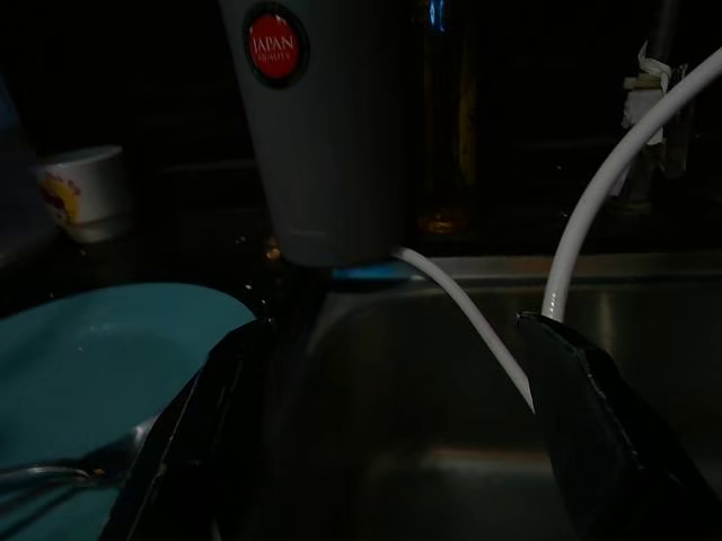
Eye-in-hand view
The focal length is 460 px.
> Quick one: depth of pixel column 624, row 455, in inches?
Depth: 2.7 in.
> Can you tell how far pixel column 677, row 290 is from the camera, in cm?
Maybe 34.4 cm.
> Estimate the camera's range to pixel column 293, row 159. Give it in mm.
Depth: 319 mm.
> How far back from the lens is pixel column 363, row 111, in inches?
12.0 in.
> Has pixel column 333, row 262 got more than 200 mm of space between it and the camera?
Yes
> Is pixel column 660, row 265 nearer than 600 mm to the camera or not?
Yes
